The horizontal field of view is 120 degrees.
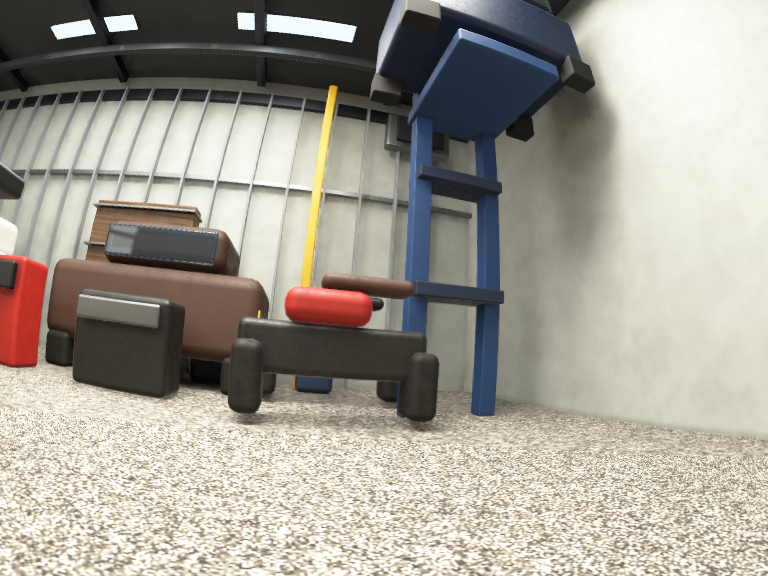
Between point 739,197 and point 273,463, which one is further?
point 739,197

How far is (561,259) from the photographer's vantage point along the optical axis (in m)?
2.983

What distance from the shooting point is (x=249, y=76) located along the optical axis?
14.214 ft

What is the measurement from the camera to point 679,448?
1240mm

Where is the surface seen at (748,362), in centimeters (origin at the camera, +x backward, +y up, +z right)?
(-122.6, -39.4, 193.0)

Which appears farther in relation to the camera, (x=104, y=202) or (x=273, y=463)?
(x=104, y=202)

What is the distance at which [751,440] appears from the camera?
1060 millimetres

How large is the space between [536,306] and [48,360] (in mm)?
4458

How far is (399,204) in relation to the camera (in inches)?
180.52

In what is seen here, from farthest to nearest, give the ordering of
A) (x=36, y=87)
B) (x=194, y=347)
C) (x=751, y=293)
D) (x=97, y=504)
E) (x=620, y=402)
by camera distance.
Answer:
1. (x=36, y=87)
2. (x=194, y=347)
3. (x=620, y=402)
4. (x=751, y=293)
5. (x=97, y=504)

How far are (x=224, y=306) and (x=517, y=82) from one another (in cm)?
275.6

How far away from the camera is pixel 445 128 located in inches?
115.79

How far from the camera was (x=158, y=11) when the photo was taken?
2886 mm

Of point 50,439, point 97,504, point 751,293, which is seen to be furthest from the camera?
point 751,293

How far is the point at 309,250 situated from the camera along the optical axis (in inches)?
145.38

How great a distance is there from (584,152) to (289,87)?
3.963 m

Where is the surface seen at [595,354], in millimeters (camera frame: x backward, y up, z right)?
(-2455, -508, 1617)

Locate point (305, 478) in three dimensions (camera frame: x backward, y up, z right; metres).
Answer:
(-1.090, -0.634, -0.261)

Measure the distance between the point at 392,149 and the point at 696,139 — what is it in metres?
3.656

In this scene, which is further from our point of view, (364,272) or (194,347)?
(364,272)

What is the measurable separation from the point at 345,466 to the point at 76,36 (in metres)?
5.908

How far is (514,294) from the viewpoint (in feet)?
12.064

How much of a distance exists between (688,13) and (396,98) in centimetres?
245.8
